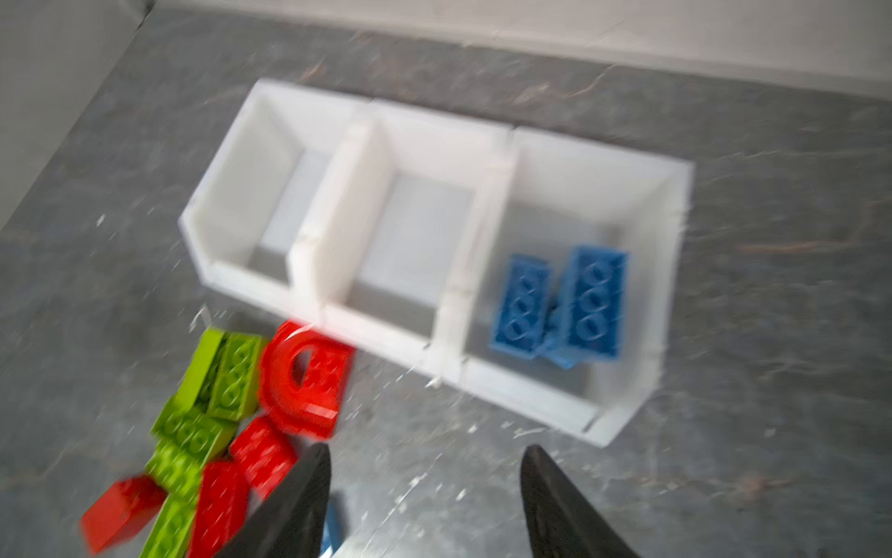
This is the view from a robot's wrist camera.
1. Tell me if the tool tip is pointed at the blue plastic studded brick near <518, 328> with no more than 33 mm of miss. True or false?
False.
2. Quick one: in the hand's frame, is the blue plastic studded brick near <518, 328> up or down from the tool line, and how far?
Down 43 mm.
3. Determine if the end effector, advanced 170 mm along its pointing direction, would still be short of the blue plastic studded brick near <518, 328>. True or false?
False.
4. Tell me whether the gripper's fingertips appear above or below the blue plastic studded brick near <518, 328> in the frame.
Below.
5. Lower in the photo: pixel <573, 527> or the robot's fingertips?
Pixel <573, 527>.
